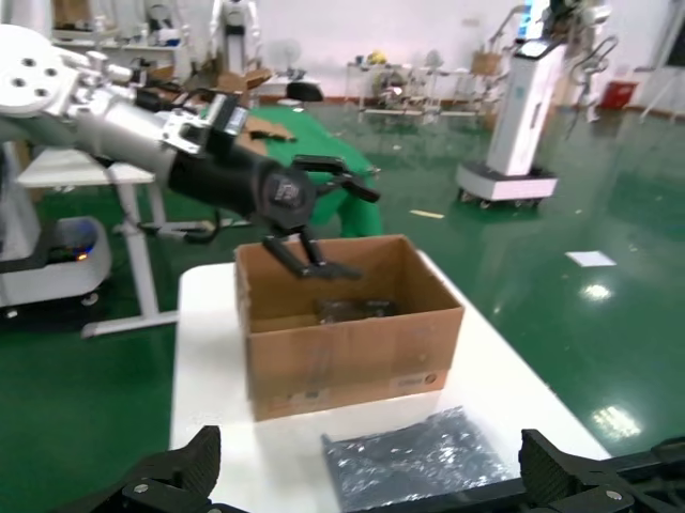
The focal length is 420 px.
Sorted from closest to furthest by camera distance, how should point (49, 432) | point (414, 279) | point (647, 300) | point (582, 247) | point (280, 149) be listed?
point (414, 279), point (49, 432), point (280, 149), point (647, 300), point (582, 247)

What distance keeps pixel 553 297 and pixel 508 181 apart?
1.199 meters

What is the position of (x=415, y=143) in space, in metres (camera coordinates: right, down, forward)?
(0.809, -1.318, 4.778)

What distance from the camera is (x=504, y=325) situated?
1.990 m

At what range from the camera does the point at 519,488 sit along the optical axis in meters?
0.385

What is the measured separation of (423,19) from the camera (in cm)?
542.2

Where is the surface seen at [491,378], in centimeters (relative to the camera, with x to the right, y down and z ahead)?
(24.8, 20.2, 70.6)

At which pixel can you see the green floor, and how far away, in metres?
(514, 267), 2.489 metres

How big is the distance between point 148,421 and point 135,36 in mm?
3948

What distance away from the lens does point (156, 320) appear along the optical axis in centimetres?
179.8

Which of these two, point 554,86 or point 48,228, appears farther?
point 554,86

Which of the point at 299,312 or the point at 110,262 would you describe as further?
the point at 110,262

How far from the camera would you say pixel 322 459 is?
555 mm

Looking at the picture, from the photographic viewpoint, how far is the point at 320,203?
1.647 metres

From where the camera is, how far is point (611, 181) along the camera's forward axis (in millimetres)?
4073

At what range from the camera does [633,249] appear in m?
2.818

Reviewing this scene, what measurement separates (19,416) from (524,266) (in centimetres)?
249.1

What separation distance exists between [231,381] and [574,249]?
2.702 meters
